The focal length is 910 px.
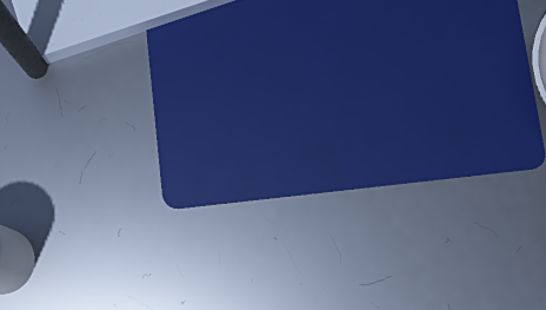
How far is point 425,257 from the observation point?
50.0cm

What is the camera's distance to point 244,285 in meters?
0.49

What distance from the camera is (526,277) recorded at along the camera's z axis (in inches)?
19.69

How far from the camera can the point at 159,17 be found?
504mm

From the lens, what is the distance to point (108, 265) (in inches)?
19.39

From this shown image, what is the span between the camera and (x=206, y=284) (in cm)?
49.3

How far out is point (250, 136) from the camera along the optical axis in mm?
507
